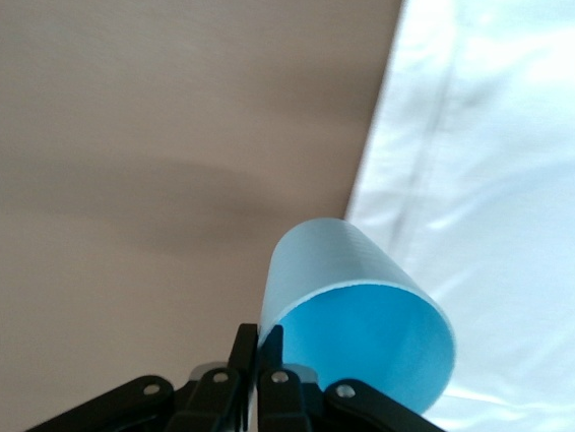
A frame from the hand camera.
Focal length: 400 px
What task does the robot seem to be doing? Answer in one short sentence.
The gripper seems to be picking up or holding a light blue cup.
Need the farther of the blue cup at column 358, row 312 and the spot at pixel column 501, row 157 from the camera.
spot at pixel column 501, row 157
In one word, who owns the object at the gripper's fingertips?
Unknown
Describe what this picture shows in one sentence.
A black gripper is at the rim of a light blue cup with its open end facing the camera, against a plain beige-brown surface on the left and a bright white, slightly wrinkled surface on the right.
